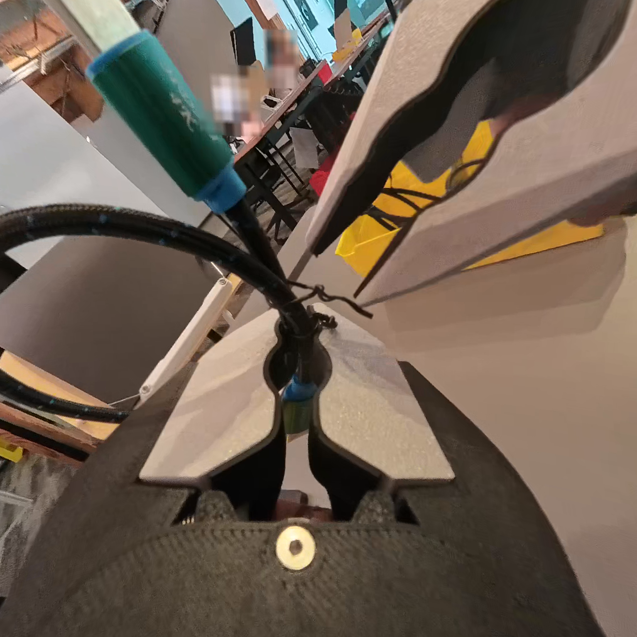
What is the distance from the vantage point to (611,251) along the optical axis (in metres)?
0.333

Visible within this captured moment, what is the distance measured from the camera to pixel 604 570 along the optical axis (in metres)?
0.199

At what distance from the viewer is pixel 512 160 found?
7.1 centimetres

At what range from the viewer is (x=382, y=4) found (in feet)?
15.050

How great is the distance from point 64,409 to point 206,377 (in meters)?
0.084

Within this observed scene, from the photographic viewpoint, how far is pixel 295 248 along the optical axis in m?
0.874

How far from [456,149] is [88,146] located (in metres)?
5.473

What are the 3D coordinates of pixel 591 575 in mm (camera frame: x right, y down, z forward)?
(170, 163, 201)

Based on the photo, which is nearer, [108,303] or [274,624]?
[274,624]

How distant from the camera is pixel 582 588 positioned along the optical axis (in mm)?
200

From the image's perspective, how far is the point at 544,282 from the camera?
0.354 metres

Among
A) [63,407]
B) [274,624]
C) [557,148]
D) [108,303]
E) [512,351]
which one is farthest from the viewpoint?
[108,303]

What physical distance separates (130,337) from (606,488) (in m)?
0.519

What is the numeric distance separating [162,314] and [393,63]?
1.472 feet

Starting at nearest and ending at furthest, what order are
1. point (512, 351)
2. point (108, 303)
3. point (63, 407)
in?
1. point (63, 407)
2. point (512, 351)
3. point (108, 303)

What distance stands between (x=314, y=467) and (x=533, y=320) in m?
0.341

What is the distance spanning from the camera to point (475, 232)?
7.6cm

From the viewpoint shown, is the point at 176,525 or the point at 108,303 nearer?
the point at 176,525

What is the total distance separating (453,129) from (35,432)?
2208 millimetres

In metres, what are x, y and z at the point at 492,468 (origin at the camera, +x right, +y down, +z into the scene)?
(0.036, 0.031, 0.066)

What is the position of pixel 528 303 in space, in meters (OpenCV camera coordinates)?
(0.221, -0.015, 0.349)

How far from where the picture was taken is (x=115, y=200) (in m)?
4.195
